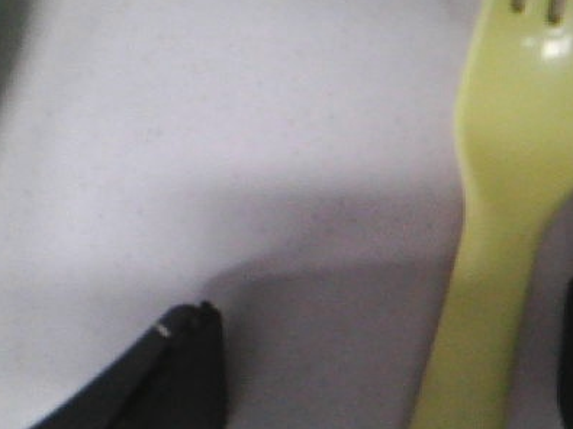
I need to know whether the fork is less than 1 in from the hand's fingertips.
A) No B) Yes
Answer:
A
